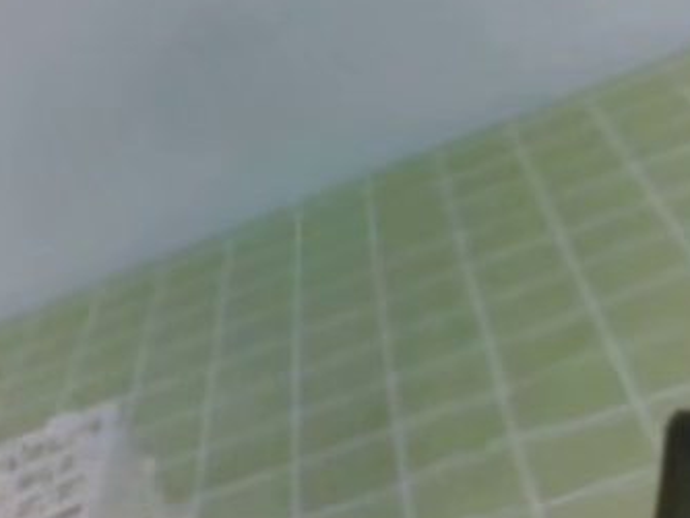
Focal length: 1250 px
the depth at pixel (203, 329)? I need it in cm. Answer in a sentence. Seen from the camera, pixel (203, 329) lies at a depth of 70 cm.
What's nearer the camera in this picture, pixel (83, 481) or pixel (438, 207)? Answer in a sentence. Between pixel (438, 207) and pixel (83, 481), the nearer to the camera turns out to be pixel (83, 481).
Would you say pixel (662, 110) or pixel (498, 440) is farther from the camera? Answer in a sentence. Comparing pixel (498, 440) and pixel (662, 110), the more distant object is pixel (662, 110).
What distance separates pixel (321, 67) from the camera? I need it in cm. Answer in a sentence. The estimated depth of pixel (321, 67) from the camera is 78 cm.
Guess how far pixel (641, 29) is from the lens. I need it in cm. Answer in a sentence. In camera coordinates, pixel (641, 29) has a depth of 78 cm.
How far is pixel (641, 29) away from pixel (662, 110)? I need it in cm. Answer in a sentence. The distance from pixel (641, 29) to pixel (662, 110) is 9 cm.
